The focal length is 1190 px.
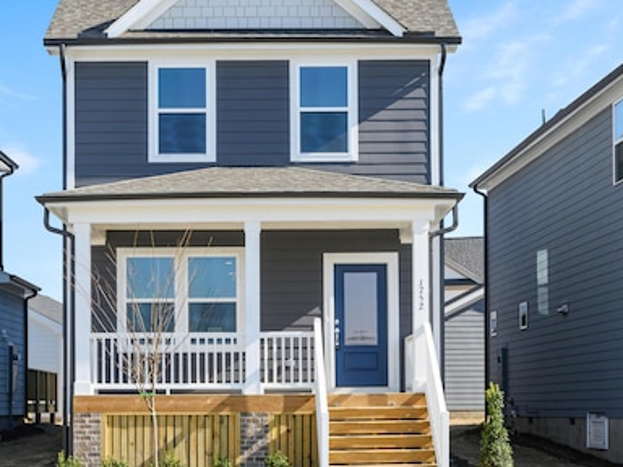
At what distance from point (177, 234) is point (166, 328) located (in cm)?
152

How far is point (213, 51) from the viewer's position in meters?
18.7

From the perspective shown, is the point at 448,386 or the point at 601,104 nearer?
the point at 601,104

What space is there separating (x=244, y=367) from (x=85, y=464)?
298 cm

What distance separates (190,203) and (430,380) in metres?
4.17

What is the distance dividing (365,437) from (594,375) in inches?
268

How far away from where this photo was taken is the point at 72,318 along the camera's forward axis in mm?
17778

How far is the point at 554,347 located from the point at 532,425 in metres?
2.27

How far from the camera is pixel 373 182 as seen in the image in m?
18.0

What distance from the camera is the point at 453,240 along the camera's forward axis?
38276mm

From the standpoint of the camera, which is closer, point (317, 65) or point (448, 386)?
point (317, 65)

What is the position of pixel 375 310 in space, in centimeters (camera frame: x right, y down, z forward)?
(101, 122, 1885)

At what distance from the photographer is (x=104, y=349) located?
1661 cm

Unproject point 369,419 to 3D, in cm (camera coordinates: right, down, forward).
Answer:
(80, 258, 1652)

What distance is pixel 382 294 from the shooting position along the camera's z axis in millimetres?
18867

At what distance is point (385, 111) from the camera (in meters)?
18.9

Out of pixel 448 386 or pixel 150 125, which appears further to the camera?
pixel 448 386

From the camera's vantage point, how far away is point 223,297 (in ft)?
61.8

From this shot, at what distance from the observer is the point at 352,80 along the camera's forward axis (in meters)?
18.9

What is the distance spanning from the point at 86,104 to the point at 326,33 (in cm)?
404

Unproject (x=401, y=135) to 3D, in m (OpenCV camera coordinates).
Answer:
(1.43, -1.56, 18.90)
